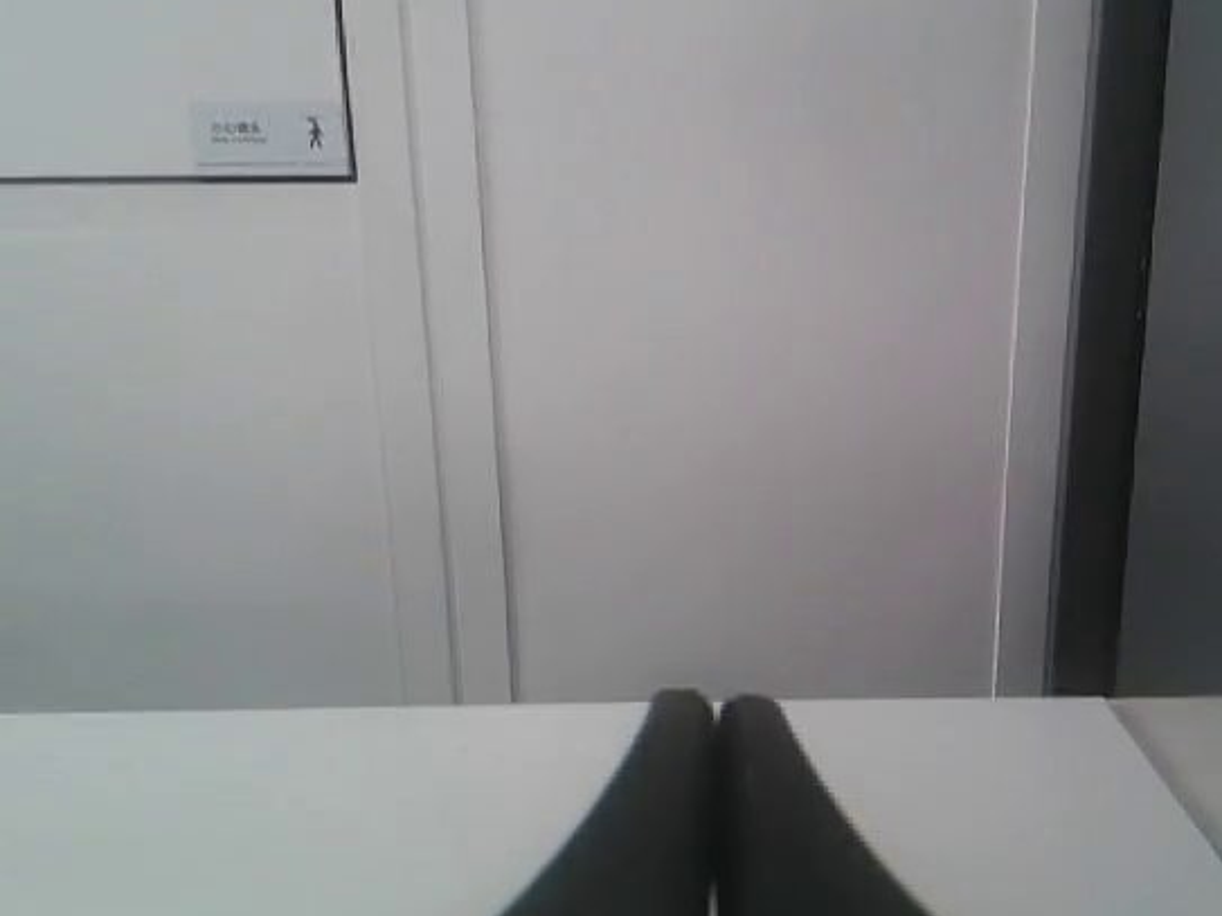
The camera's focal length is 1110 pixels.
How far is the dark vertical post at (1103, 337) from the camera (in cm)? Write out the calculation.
Physical span ~ 5.9 cm
Edges: (1074, 335), (1144, 340)
Span in the image = sqrt((1144 - 1074)**2 + (340 - 335)**2) = 70 px
Distance from the camera = focal length * physical span / span in the image = 1110 * 5.9 / 70 = 93.6 cm
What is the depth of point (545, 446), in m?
1.01
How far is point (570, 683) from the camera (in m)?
1.06
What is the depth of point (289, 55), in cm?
92.7
